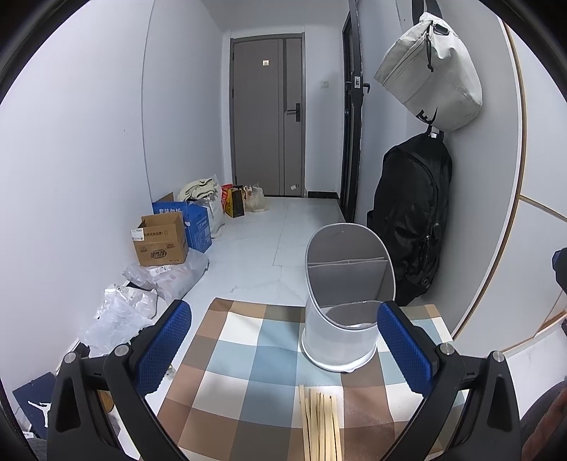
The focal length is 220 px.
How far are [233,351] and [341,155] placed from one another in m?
2.29

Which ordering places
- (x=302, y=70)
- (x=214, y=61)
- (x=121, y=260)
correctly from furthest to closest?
(x=302, y=70)
(x=214, y=61)
(x=121, y=260)

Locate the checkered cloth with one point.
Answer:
(245, 355)

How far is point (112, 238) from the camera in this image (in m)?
0.80

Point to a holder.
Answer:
(346, 301)

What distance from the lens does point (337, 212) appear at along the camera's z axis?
2010 millimetres

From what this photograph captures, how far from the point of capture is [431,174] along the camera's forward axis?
358 mm

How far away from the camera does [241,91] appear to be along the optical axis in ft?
6.37

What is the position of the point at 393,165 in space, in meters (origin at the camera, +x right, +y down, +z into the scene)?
(0.271, -0.187, 0.465)

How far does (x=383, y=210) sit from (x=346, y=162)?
1.70 m

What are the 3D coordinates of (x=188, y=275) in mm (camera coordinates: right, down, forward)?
(-462, 162, 996)

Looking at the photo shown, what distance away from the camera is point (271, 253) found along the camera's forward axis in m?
1.35

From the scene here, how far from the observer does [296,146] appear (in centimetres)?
219.4

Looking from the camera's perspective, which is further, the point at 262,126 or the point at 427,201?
the point at 262,126

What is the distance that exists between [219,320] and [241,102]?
2.37 meters

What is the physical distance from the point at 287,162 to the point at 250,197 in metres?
0.68

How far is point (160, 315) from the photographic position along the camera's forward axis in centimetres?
83.4

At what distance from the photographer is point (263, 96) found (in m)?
1.96

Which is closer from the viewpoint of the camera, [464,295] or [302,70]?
[464,295]
